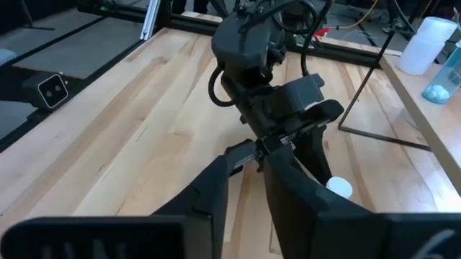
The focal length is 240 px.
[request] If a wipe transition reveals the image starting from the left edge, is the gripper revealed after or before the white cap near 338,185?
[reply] Before
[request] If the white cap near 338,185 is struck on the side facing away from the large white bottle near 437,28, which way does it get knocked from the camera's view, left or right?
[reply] Right
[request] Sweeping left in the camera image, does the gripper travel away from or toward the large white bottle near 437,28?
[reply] Away from
